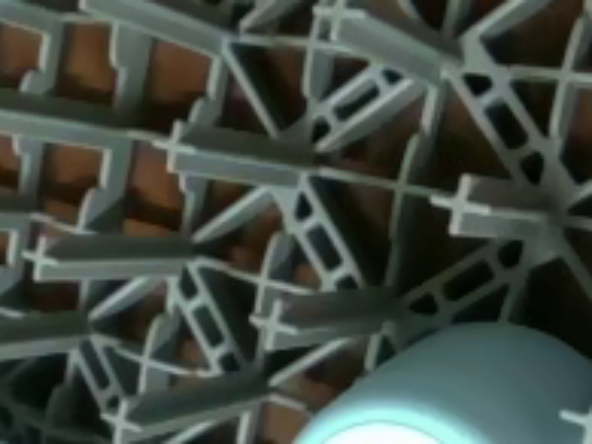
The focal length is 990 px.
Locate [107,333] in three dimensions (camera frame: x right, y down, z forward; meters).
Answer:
(-0.070, 0.041, 0.358)

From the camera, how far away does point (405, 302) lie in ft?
1.01

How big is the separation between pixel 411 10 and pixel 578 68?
52mm

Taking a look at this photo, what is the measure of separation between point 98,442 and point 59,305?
5.7 cm

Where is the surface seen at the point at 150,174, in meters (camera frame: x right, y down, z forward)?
(-0.054, -0.017, 0.362)

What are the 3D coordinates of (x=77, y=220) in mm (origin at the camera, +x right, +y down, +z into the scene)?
(-84, -1, 370)

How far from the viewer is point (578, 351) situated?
292 millimetres

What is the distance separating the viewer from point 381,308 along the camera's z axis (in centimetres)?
29.7

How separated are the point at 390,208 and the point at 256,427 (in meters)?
0.09

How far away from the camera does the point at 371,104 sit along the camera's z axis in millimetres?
315

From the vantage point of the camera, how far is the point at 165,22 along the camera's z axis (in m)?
0.31

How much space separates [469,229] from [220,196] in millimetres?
132

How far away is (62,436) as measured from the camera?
0.36 m

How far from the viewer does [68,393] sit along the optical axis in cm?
35.9

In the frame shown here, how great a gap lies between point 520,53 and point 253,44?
0.08 meters

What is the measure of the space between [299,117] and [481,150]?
6.0 cm

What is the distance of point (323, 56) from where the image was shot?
32.0cm

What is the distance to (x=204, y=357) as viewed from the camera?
13.61 inches
